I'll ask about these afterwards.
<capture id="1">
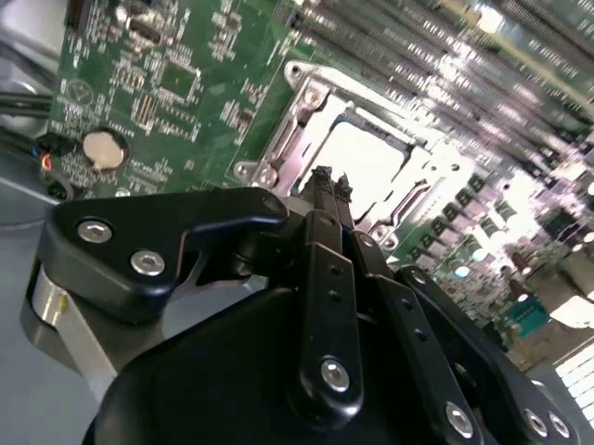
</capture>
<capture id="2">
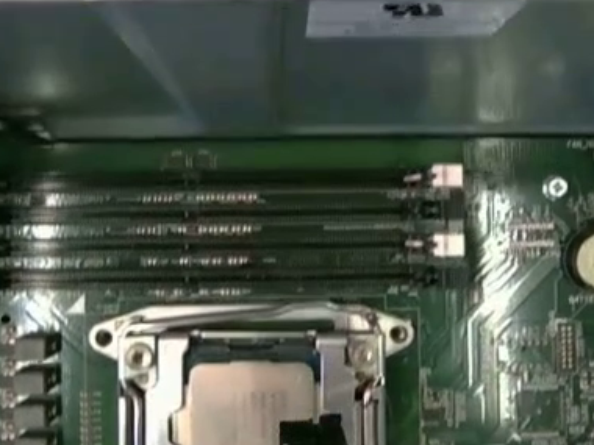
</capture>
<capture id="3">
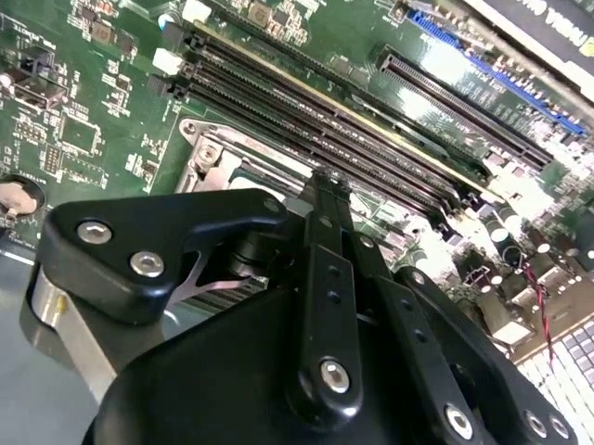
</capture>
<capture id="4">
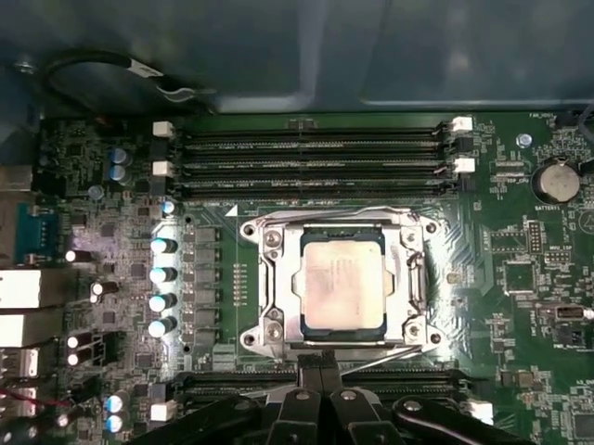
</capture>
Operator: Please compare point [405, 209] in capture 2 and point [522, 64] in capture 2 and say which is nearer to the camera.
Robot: Going with point [522, 64] in capture 2.
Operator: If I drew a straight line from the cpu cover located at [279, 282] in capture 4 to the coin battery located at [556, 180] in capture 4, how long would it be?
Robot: The distance is about 150 mm.
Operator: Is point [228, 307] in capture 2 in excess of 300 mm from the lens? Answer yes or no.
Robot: No.
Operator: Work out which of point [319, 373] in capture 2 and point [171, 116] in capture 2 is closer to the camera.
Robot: Point [171, 116] in capture 2 is the nearer one.
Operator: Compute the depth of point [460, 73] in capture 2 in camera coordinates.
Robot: Estimated at 121 mm.
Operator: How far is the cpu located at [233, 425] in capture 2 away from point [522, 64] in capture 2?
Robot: Roughly 134 mm in a straight line.
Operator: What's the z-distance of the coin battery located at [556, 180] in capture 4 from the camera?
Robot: Its depth is about 187 mm.
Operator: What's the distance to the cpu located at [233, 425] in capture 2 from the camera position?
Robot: About 191 mm.
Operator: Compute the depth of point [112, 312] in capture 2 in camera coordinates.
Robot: 197 mm from the camera.
